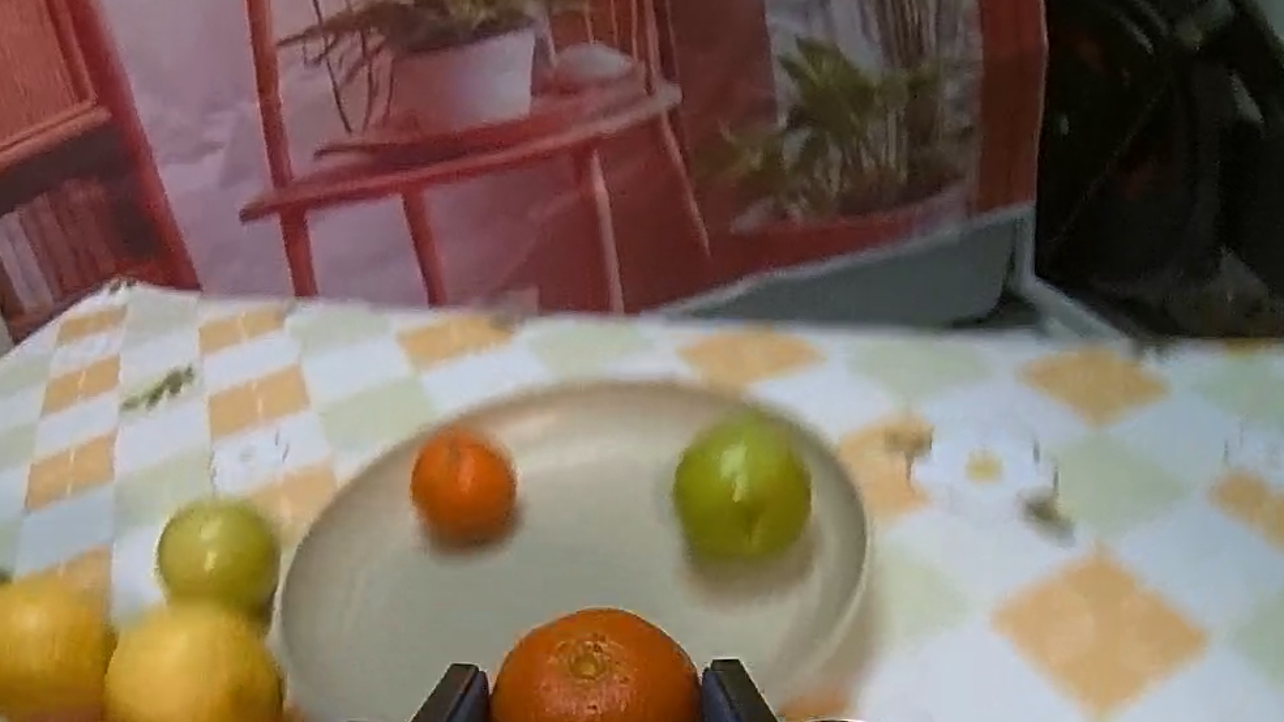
**Would it be accurate to say the orange at x=591, y=720 is farther from the camera than the green fruit at x=744, y=490?
[A] no [B] yes**
[A] no

**Of the green fruit at x=744, y=490 and the orange at x=591, y=720, is the orange at x=591, y=720 the one that isn't nearer the camera?
[A] no [B] yes**
[A] no

